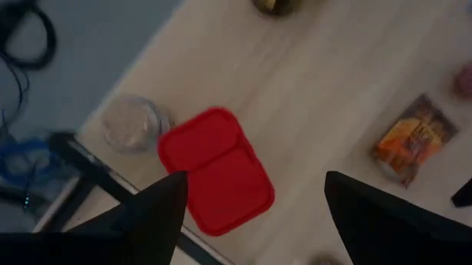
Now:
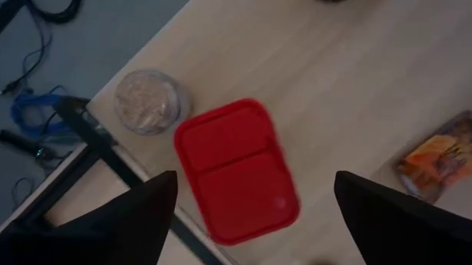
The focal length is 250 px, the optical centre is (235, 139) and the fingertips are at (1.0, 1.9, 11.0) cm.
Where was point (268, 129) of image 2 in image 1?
[237, 129]
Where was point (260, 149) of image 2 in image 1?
[232, 146]
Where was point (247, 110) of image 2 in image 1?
[218, 117]
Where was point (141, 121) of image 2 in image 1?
[127, 141]
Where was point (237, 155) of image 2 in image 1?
[213, 154]
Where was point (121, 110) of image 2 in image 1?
[108, 135]
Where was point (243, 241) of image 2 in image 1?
[229, 230]
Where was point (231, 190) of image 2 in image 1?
[212, 185]
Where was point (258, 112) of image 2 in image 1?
[227, 117]
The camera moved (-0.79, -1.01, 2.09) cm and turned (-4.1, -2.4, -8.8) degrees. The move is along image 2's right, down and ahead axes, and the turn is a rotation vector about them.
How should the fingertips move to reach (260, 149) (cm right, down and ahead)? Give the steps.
In image 1: (232, 146)
Lens distortion: small
With the camera's turn undone = (232, 146) rotated by (4.1, 2.4, 8.8) degrees = (243, 128)
Parallax in y = 128 - 149 = -21 px
Pixels from centre = 128 - 139 = -11 px
Depth = (focal length * move down - pixels from centre * move ahead) / parallax = (250 * (-1.01) - (-11) * 2.09) / (-21) = (-252.5 - (-22.99)) / (-21) = -229.51 / (-21) = 10.9 cm
Right of the camera = (x - centre x) * depth / focal length = (260 - 235) * 10.9 / 250 = 1.1 cm
Down from the camera = (y - centre y) * depth / focal length = (149 - 139) * 10.9 / 250 = 0.4 cm
From the fingertips = (right, down, depth) - fingertips = (1.1, 0.4, 10.9) - (1.0, 1.9, 11.0) = (0.1, -1.5, -0.1) cm
Between the fingers? maybe
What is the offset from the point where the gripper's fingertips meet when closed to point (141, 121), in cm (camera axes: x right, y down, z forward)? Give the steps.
In image 1: (127, 141)
Lens distortion: small
With the camera's turn undone = (127, 141) rotated by (4.1, 2.4, 8.8) degrees = (141, 108)
Parallax in y = 108 - 121 = -13 px
Pixels from centre = 108 - 139 = -31 px
Depth = (focal length * move down - pixels from centre * move ahead) / parallax = (250 * (-1.01) - (-31) * 2.09) / (-13) = (-252.5 - (-64.79)) / (-13) = -187.71 / (-13) = 14.4 cm
Right of the camera = (x - centre x) * depth / focal length = (141 - 235) * 14.4 / 250 = -5.4 cm
Down from the camera = (y - centre y) * depth / focal length = (121 - 139) * 14.4 / 250 = -1.0 cm
From the fingertips = (right, down, depth) - fingertips = (-5.4, -1.0, 14.4) - (1.0, 1.9, 11.0) = (-6.4, -2.9, 3.4) cm
Between the fingers? no
